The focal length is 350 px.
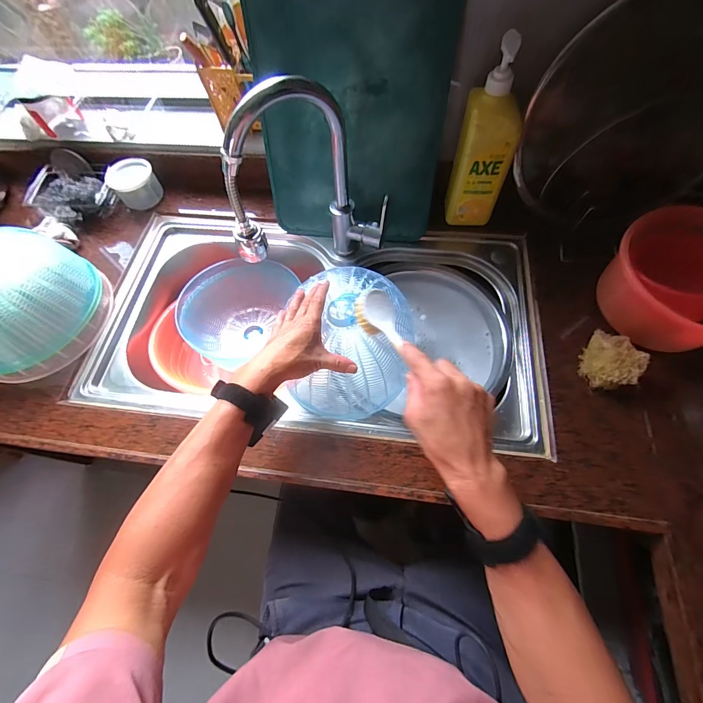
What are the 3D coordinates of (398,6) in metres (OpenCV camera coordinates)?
(0.063, -0.457, 0.459)

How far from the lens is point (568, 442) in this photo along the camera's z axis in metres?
0.505

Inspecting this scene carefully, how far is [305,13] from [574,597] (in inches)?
29.69

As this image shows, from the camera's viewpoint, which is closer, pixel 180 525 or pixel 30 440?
pixel 180 525

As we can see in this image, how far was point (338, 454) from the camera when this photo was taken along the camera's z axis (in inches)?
19.85

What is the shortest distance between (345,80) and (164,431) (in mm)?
604

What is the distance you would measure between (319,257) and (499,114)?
0.380 m

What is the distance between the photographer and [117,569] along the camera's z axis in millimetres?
291

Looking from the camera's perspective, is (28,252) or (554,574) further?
(28,252)

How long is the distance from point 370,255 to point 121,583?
60.3cm

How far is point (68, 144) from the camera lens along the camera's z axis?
723mm

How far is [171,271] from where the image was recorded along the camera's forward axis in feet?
2.383

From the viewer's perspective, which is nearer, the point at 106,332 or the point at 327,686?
the point at 327,686

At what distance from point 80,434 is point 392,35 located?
2.424 feet

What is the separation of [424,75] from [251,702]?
0.755 m

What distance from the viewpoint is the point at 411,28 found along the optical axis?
47.1 cm

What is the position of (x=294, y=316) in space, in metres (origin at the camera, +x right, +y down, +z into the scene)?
(-0.080, -0.049, 0.488)

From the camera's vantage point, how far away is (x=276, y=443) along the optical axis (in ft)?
1.696

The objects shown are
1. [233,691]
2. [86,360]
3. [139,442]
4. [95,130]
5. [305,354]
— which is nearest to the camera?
[233,691]

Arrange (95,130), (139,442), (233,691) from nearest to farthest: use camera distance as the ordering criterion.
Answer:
1. (233,691)
2. (139,442)
3. (95,130)

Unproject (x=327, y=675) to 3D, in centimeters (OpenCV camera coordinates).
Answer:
(-2.3, 30.4, 32.4)

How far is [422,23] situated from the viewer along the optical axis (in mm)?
465

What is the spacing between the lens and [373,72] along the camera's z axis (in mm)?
511
